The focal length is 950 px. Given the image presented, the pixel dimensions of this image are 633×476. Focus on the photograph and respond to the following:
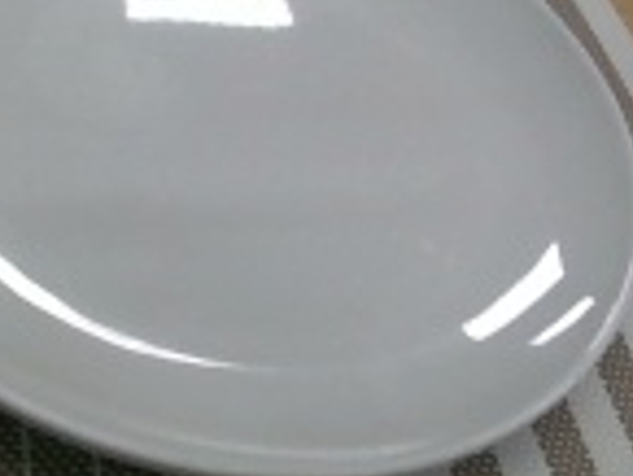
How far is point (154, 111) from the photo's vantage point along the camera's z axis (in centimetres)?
23.5

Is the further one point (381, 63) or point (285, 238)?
point (381, 63)

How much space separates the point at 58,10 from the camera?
0.795 feet

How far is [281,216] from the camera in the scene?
226mm

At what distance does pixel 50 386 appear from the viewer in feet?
0.550

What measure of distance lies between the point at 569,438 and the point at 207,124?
113 mm

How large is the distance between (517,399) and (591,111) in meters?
0.097

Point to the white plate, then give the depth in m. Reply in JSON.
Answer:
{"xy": [224, 128], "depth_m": 0.238}

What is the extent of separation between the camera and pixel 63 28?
240 millimetres

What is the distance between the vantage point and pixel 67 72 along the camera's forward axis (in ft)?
0.764

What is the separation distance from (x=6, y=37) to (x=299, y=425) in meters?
0.123

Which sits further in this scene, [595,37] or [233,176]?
[595,37]

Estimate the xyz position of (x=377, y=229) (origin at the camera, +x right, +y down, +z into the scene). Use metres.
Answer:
(0.015, -0.002, 0.233)

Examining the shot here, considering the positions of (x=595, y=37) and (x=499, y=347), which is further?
(x=595, y=37)

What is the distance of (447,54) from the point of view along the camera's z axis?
0.277m

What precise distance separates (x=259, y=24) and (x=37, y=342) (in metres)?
0.123

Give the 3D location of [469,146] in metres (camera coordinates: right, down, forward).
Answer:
(0.041, -0.025, 0.260)

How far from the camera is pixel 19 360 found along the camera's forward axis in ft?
0.562
